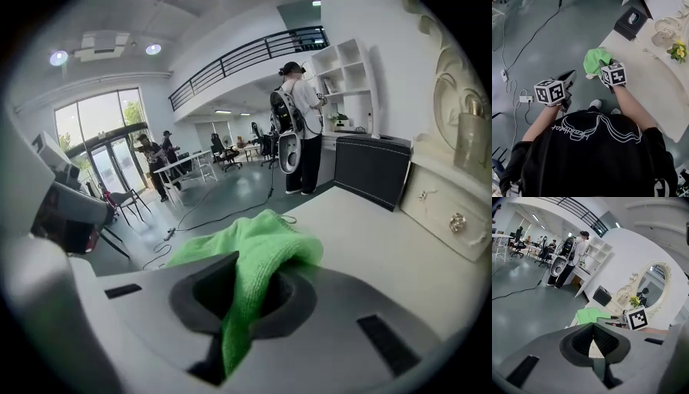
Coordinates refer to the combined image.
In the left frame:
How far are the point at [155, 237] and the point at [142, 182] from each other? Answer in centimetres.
370
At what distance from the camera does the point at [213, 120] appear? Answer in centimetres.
456
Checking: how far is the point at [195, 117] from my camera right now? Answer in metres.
4.27
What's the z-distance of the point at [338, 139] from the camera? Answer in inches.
6
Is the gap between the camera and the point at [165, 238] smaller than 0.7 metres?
no
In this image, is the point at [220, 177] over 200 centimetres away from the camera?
yes
